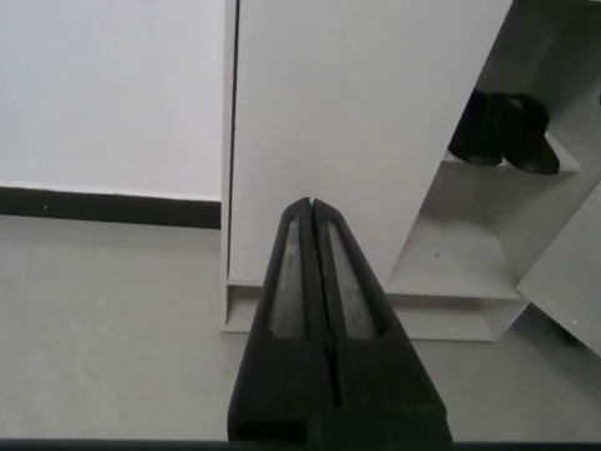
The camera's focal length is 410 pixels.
### What is the distance between the camera and the surface at (256, 187)? Use m. Tell me briefly.
Approximately 0.394 m.

### What is the distance between the camera and the surface at (63, 320)? Use m. Tell me briefly.
Approximately 0.539 m.

### What is the distance between the camera and the surface at (50, 415)? Use m. Tell me briefly.
Approximately 0.455 m.

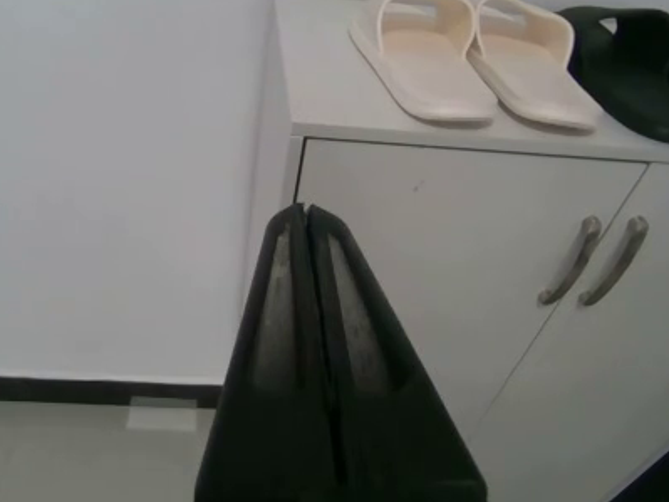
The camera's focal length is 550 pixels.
### What is the distance between the camera and the surface at (549, 84)? Use m. Tell me briefly.
Approximately 0.346 m.

### What is the distance between the camera and the surface at (160, 447)? Use m. Tell me briefly.
Approximately 0.757 m.

### What is the distance between the camera and the surface at (612, 173)? Use m. Tell me briefly.
Approximately 0.345 m.

